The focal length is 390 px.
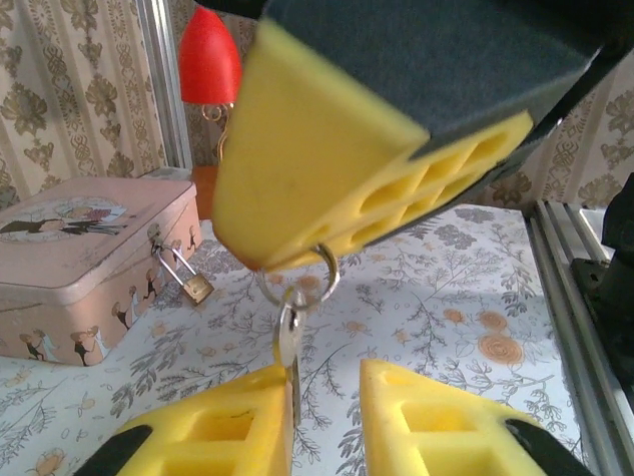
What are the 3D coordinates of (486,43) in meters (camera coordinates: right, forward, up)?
(0.028, 0.063, 0.032)

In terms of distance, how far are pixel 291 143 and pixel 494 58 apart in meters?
0.035

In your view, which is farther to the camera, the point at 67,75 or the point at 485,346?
the point at 67,75

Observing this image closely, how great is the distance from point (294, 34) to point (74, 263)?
1.132 ft

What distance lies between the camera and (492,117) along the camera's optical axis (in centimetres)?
6.2

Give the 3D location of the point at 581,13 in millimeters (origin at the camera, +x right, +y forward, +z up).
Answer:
(47, 69, 40)

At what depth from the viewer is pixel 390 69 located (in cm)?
6.0

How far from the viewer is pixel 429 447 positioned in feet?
0.188

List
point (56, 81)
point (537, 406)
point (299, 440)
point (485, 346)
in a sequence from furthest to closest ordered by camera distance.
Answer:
point (56, 81) > point (485, 346) > point (537, 406) > point (299, 440)

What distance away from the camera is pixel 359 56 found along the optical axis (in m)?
0.061

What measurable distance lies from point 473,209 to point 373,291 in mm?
295

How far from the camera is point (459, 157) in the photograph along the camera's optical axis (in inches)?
2.82

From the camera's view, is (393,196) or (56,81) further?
(56,81)

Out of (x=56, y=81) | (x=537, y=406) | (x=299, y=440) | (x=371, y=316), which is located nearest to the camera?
(x=299, y=440)

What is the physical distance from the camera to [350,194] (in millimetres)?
62

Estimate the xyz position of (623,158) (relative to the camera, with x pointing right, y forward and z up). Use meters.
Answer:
(0.475, 0.594, 0.123)

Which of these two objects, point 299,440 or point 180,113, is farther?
point 180,113

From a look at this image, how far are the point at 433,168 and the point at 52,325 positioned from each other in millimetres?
355

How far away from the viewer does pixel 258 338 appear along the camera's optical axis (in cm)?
37.5

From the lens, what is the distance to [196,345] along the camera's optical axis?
0.367m

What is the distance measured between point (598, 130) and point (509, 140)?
0.662 m

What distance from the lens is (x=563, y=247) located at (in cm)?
52.6

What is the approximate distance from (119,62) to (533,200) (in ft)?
2.553
